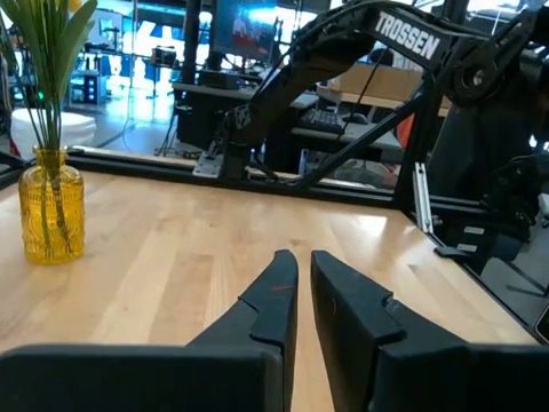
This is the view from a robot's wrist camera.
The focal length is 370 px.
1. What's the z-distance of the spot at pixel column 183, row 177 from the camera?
30 inches
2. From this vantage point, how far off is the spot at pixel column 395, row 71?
96 inches
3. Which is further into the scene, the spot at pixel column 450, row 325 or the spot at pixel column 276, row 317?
the spot at pixel column 450, row 325
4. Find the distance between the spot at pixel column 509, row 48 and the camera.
11 inches
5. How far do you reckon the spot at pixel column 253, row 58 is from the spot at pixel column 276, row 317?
54 inches
